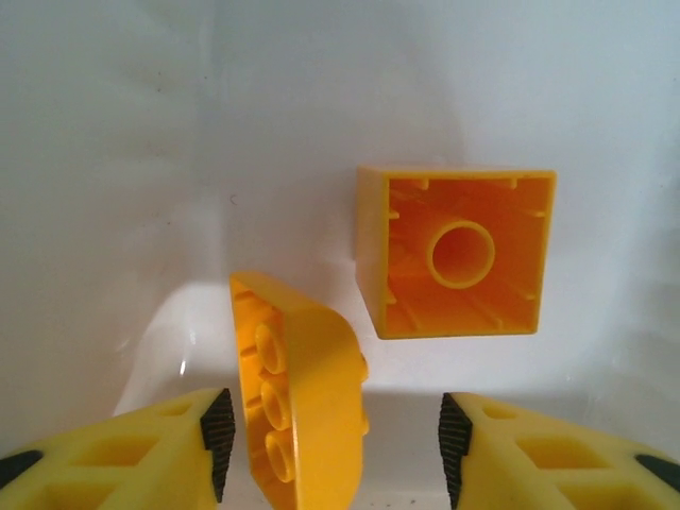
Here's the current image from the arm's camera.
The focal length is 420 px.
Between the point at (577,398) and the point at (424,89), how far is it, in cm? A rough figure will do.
11 centimeters.
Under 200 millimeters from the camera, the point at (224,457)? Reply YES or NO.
YES.
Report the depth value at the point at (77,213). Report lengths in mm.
112 millimeters.
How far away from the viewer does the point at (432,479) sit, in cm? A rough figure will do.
14 centimeters.
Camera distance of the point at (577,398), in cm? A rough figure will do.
14 centimeters.
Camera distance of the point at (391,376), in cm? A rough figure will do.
13 centimeters.
